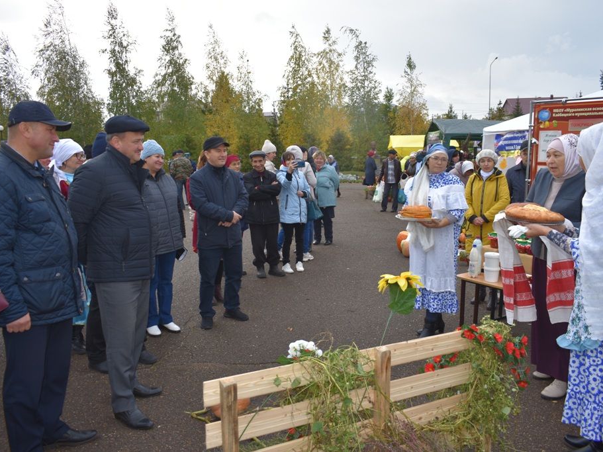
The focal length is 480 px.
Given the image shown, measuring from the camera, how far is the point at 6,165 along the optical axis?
282 centimetres

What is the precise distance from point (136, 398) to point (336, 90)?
2804 cm

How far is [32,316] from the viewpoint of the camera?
2.88 meters

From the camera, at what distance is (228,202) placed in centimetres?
560

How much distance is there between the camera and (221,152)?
5478 mm

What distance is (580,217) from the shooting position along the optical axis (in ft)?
12.6

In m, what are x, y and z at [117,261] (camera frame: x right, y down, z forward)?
(-1.33, 0.25, 3.48)

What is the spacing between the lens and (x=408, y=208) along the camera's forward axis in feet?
15.6

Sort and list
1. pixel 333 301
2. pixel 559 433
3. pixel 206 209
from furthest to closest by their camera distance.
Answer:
pixel 333 301 > pixel 206 209 > pixel 559 433

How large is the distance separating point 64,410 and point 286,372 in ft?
8.53

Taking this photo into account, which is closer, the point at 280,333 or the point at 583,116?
the point at 280,333

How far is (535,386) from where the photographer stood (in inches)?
165

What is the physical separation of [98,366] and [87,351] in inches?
7.9

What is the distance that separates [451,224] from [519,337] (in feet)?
6.65

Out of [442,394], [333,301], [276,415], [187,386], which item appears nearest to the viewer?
[276,415]

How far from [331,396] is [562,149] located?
9.38 feet

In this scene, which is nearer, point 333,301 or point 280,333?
point 280,333

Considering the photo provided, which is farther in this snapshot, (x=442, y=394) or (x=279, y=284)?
(x=279, y=284)

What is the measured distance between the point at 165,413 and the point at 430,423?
2168 mm

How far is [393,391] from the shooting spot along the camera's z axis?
2.54m

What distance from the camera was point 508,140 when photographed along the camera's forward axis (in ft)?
42.9

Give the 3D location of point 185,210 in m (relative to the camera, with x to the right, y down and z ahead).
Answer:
(-4.07, -0.56, 16.79)

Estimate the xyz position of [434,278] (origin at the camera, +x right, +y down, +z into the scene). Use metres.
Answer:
(1.37, 0.54, 4.89)
